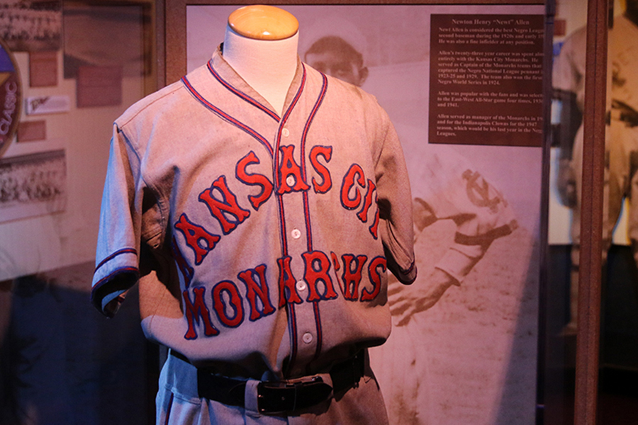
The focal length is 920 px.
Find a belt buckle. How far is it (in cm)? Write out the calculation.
Position in the image: (291, 394)
Edge pixels: (257, 401), (332, 387)
Size in pixels = √((332 − 257)² + (401 − 387)²) = 76 px
Real size ≈ 11.3 cm
Depth = focal length × real size / size in pixels = 920 × 11.3 / 76 = 136.8 cm
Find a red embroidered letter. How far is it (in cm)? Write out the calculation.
Position in the image: (224, 205)
Edge pixels: (213, 182), (236, 226)
Size in pixels = √((236 − 213)² + (226 − 182)²) = 50 px
Real size ≈ 7.5 cm
Depth = focal length × real size / size in pixels = 920 × 7.5 / 50 = 138.0 cm
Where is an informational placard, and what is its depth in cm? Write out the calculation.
Position in the image: (487, 79)
Edge pixels: (485, 143), (487, 15)
Size in pixels = √((487 − 485)² + (143 − 15)²) = 128 px
Real size ≈ 27.9 cm
Depth = focal length × real size / size in pixels = 920 × 27.9 / 128 = 200.5 cm
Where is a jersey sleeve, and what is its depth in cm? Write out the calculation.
Position in the image: (118, 227)
Edge pixels: (110, 315), (116, 125)
Size in pixels = √((116 − 110)² + (315 − 125)²) = 190 px
Real size ≈ 28.8 cm
Depth = focal length × real size / size in pixels = 920 × 28.8 / 190 = 139.5 cm
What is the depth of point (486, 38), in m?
1.997
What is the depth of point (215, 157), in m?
1.403
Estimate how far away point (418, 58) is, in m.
2.022
